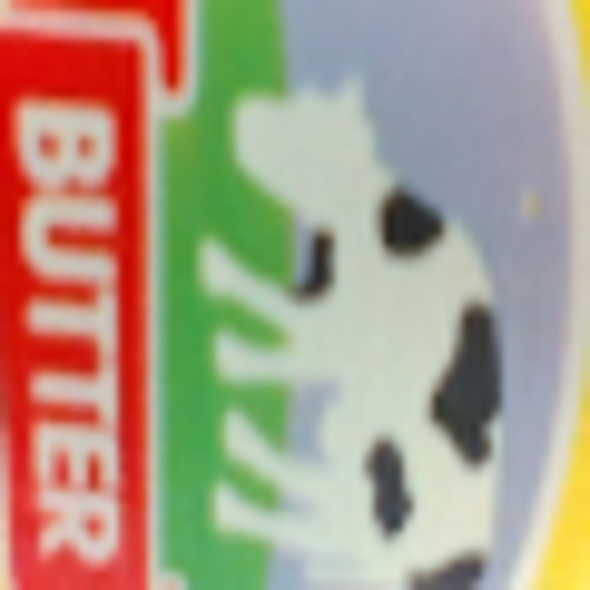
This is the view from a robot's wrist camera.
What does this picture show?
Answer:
It is a blurry close-up of a packaging label turned on its side, with a spotted cow on green grass beside a red band reading "BUTTER".
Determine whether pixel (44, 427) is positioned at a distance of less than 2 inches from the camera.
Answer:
no
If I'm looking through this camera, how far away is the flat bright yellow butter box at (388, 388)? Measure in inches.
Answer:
2.8 inches
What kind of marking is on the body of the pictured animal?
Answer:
dark patches on white
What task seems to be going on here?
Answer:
unclear; only a close-up label is visible
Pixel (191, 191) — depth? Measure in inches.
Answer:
2.6 inches
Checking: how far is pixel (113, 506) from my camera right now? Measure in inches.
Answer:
2.9 inches
